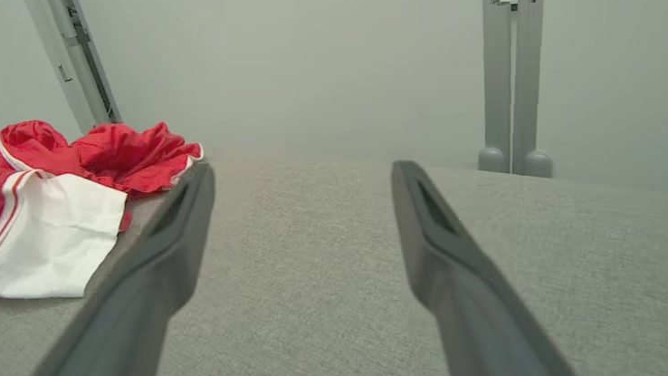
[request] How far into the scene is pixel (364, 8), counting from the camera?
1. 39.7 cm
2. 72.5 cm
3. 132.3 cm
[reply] 2. 72.5 cm
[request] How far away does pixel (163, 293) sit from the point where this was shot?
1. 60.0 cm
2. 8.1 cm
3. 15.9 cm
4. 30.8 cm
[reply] 2. 8.1 cm
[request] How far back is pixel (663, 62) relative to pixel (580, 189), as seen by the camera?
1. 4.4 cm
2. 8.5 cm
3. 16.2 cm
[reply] 3. 16.2 cm
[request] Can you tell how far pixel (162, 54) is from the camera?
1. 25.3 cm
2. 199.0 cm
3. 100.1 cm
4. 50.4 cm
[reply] 3. 100.1 cm
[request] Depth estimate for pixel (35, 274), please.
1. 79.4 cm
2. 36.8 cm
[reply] 2. 36.8 cm
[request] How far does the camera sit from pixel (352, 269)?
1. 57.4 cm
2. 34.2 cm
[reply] 2. 34.2 cm
